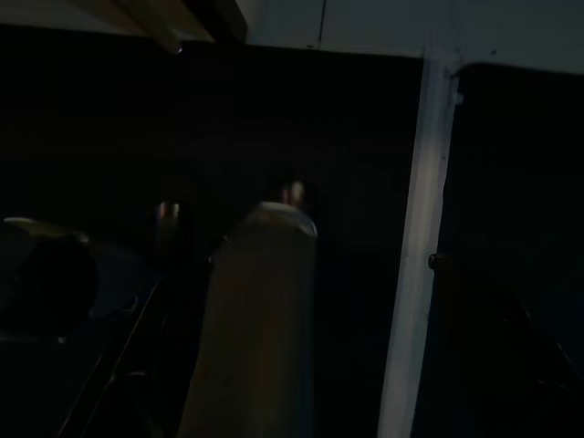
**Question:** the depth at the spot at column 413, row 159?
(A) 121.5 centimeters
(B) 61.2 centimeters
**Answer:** (B) 61.2 centimeters

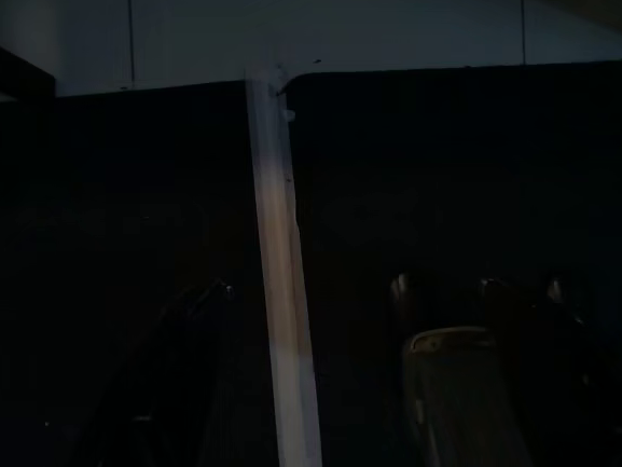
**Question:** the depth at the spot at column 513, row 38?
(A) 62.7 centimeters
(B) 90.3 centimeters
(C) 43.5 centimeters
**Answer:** (A) 62.7 centimeters

